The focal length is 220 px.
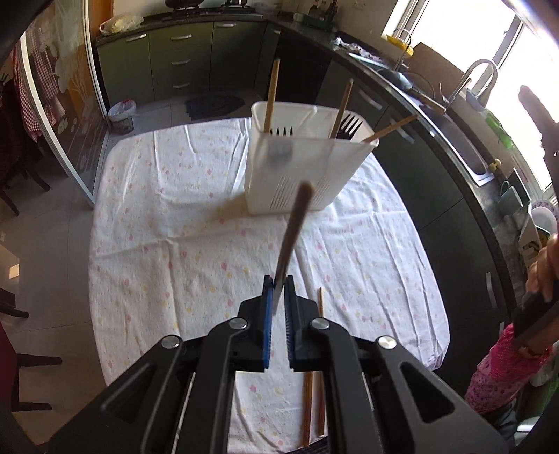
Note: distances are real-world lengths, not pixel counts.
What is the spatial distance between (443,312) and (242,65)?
1.957 m

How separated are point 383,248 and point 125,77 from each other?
1.887 meters

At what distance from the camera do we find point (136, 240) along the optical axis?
26.4 cm

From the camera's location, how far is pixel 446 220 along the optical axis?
1.708ft

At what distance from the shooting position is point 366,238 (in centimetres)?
34.8

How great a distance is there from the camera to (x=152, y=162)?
1.081 feet

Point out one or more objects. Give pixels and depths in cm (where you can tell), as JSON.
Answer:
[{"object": "white floral cloth", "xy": [175, 244], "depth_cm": 27.6}, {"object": "white utensil holder", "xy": [299, 175], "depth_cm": 24.6}, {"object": "small bin", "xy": [122, 112], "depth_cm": 110.7}, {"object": "dark chopstick", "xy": [293, 231]}]

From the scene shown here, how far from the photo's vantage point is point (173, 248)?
0.273 meters

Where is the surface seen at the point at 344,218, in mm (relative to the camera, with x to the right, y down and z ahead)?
(115, -19, 355)

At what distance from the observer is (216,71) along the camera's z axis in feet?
4.411

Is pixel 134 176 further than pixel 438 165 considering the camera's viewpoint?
No

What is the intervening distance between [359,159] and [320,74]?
3.028ft

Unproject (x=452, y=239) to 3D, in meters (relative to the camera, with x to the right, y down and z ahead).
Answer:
(0.553, 0.032, 0.508)

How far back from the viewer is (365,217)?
36.6 cm

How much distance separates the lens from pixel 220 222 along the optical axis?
0.306 metres

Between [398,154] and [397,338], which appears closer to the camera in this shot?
[397,338]

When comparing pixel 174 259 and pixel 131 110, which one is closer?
pixel 174 259

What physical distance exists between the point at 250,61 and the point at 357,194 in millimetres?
1677
